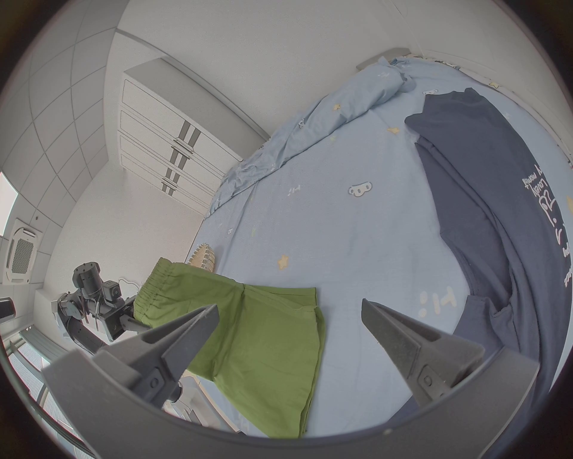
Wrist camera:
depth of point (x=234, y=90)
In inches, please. about 46.3 in
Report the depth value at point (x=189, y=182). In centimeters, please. about 177.0 cm
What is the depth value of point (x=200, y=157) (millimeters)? about 1392 mm
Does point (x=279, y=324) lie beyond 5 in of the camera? yes
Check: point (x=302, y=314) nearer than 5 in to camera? no
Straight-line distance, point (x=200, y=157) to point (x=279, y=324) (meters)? about 1.705 m
